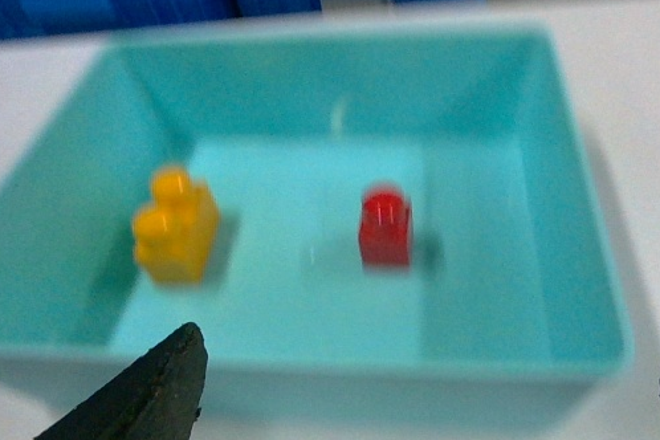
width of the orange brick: 2.0 inches
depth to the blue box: 10.6 inches
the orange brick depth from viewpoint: 12.7 inches
